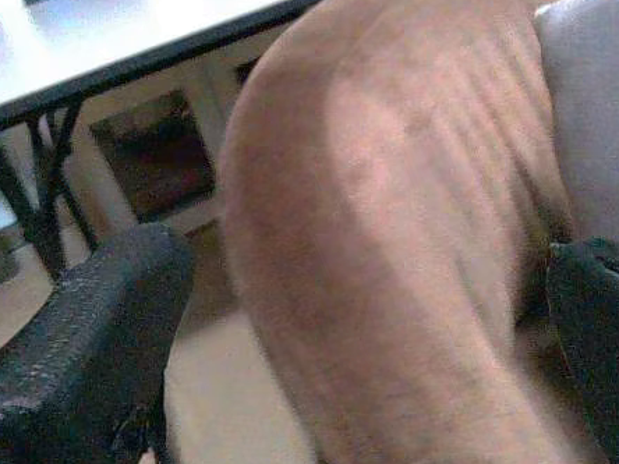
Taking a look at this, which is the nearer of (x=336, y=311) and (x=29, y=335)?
(x=29, y=335)

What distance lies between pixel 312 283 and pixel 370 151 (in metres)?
0.134

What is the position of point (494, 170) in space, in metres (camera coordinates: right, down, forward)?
(0.185, -0.061, 0.556)

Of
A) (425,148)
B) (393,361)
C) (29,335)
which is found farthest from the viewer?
(425,148)

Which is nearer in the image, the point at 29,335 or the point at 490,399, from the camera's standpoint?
the point at 29,335

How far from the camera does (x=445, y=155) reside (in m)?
0.518

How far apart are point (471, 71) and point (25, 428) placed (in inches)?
22.17

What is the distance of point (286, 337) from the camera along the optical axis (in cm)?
34.9

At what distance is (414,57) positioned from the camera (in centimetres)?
52.8

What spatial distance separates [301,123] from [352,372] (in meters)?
0.207

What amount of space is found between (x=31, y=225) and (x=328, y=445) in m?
0.500

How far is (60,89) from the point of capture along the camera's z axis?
575 millimetres

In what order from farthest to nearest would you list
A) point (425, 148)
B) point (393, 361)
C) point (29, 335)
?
1. point (425, 148)
2. point (393, 361)
3. point (29, 335)

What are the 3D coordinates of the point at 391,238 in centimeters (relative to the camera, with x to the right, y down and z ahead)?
(5.6, 0.5, 38.2)

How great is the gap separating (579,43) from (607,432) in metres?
0.365

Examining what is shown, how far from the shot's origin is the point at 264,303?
36.4 centimetres

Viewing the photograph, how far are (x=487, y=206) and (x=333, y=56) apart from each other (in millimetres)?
207

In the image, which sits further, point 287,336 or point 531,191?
point 531,191

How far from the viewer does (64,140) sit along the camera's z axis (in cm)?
74.3

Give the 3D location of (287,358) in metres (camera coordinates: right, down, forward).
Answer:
(-0.012, 0.077, 0.345)

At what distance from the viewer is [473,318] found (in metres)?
0.381

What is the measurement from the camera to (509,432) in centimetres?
33.1

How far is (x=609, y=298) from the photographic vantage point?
0.264 feet
